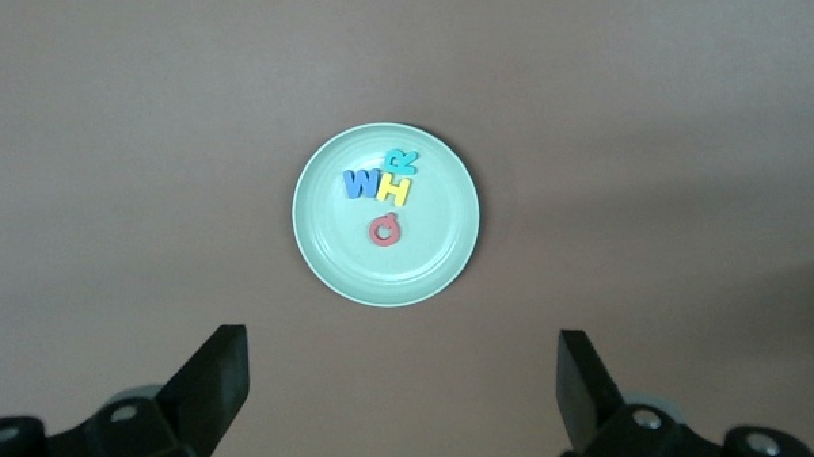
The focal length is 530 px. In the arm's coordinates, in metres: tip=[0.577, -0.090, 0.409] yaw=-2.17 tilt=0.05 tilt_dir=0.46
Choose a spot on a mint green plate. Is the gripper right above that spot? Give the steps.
Mint green plate: pixel (403, 273)
Spot straight below the gripper: (443, 189)
Gap right in the picture ≈ -0.047 m
Gap up in the picture ≈ -0.094 m
Picture right, in the arm's axes = (cos(yaw), sin(yaw)) = (cos(-2.17), sin(-2.17)) = (-0.564, -0.826)
Picture up, in the arm's axes = (-sin(yaw), cos(yaw)) = (0.826, -0.564)
Move = gap right × picture right + gap up × picture up = -0.047 × (-0.564, -0.826) + (-0.094) × (0.826, -0.564) = (-0.051, 0.092) m
Target = tip + move = (0.577, -0.090) + (-0.051, 0.092) = (0.526, 0.002) m
Distance to move = √((-0.051)² + 0.092²) = 0.105 m
Lined up (within 0.02 m)? 0.105 ≥ 0.02, so no
